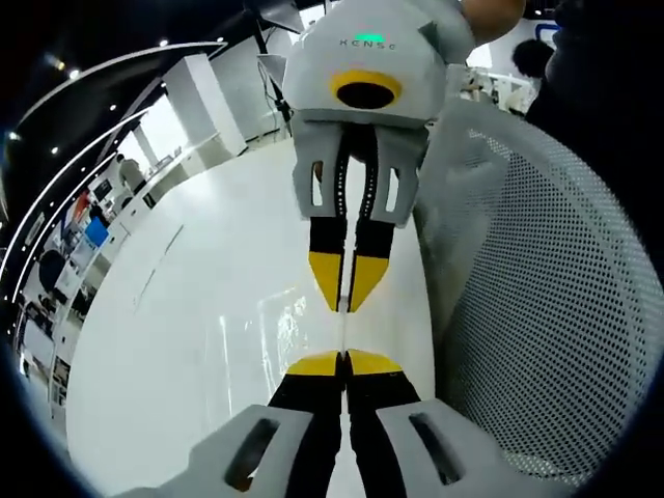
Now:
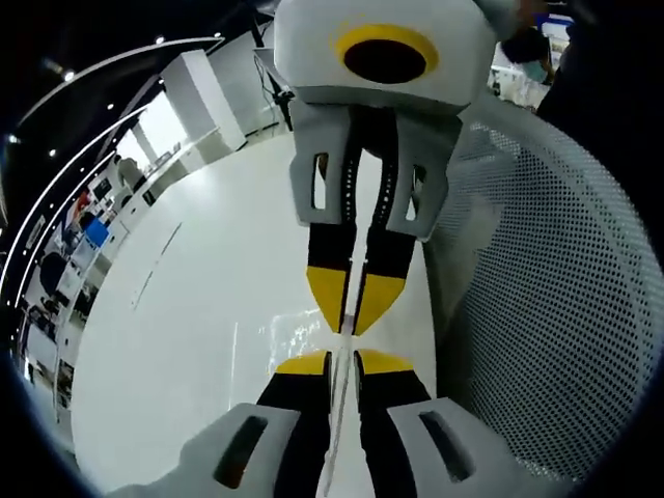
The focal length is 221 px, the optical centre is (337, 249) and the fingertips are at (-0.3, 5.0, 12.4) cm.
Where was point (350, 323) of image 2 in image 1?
[345, 301]
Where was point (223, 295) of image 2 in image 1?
[226, 291]
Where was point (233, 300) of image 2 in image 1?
[236, 295]
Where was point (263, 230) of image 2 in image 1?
[265, 231]
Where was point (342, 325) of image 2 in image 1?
[339, 303]
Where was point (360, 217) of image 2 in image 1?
[350, 212]
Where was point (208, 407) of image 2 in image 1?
[206, 399]
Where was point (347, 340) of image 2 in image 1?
[343, 318]
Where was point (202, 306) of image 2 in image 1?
[205, 302]
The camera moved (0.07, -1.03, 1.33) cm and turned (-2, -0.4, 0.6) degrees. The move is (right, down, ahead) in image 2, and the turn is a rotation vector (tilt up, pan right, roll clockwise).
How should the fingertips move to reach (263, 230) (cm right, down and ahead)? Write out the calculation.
In image 1: (265, 231)
Lens distortion: small
Corrected for the turn = (265, 231) rotated by (2, 0.4, -0.6) degrees = (266, 224)
Shift in y = 224 - 230 = -6 px, too small to triangulate
Depth ≈ 34.8 cm
Right of the camera ≈ -12.3 cm
Down from the camera ≈ -3.1 cm
From the fingertips = (right, down, depth) - fingertips = (-12.3, -3.1, 34.8) - (-0.3, 5.0, 12.4) = (-12.0, -8.1, 22.4) cm
Would the fingertips close on that exact spot? no
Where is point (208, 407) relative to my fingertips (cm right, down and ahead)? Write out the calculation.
In image 1: (206, 399)
Lens distortion: too large to triangulate
Depth ≈ 17.2 cm
Right of the camera ≈ -15.0 cm
Down from the camera ≈ 18.2 cm
From the fingertips = (right, down, depth) - fingertips = (-15.0, 18.2, 17.2) - (-0.3, 5.0, 12.4) = (-14.7, 13.2, 4.8) cm
Would the fingertips close on that exact spot? no
